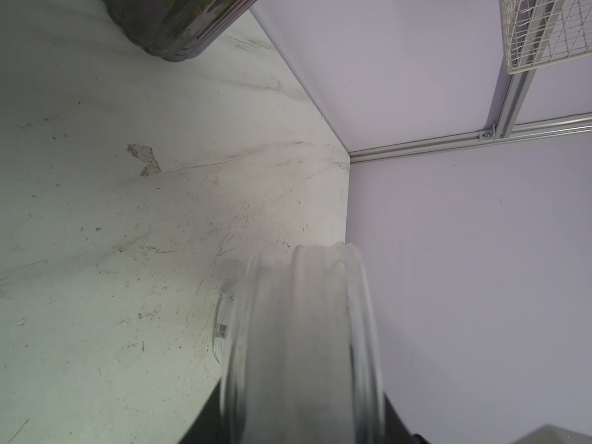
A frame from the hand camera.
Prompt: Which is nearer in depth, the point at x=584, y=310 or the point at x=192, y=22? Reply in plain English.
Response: Between the point at x=584, y=310 and the point at x=192, y=22, the one closer to the camera is the point at x=192, y=22.

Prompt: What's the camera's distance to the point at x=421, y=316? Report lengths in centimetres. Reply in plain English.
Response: Relative to the camera, the point at x=421, y=316 sits at a depth of 66 centimeters.

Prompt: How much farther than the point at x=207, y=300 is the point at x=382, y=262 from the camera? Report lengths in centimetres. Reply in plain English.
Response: Seen from the camera, the point at x=382, y=262 lies further off than the point at x=207, y=300 by about 43 centimeters.

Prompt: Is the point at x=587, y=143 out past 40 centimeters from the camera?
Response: Yes

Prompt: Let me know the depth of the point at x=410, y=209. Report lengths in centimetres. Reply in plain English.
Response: Looking through the camera, the point at x=410, y=209 is about 72 centimeters away.

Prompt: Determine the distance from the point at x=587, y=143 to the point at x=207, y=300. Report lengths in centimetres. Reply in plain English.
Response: Measured in 3D, the distance from the point at x=587, y=143 to the point at x=207, y=300 is 84 centimeters.

